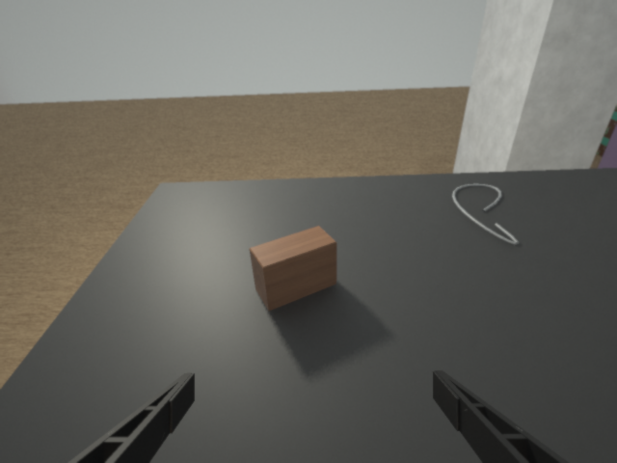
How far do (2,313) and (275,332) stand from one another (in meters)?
1.650

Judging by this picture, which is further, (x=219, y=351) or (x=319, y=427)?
(x=219, y=351)

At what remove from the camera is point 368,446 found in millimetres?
312

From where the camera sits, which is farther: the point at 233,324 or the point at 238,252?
the point at 238,252

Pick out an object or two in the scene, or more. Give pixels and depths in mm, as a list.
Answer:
- block (294, 266): 433 mm

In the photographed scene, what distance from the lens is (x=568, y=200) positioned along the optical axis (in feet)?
2.138

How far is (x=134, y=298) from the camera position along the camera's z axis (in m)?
0.478

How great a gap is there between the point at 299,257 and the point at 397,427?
0.661 feet

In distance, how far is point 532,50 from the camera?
4.220ft

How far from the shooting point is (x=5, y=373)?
125.4 centimetres

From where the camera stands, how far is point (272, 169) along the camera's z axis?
2639 millimetres

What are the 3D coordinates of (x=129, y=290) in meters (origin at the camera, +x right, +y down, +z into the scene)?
(-0.243, 0.081, 0.491)

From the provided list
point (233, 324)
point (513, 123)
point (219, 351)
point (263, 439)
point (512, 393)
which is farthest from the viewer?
point (513, 123)

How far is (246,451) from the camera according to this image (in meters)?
0.312

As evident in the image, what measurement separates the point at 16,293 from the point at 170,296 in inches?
62.52

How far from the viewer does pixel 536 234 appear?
1.855 ft

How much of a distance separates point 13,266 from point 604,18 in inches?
104.03

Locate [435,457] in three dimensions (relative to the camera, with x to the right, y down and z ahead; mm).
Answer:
(106, 189, 303)
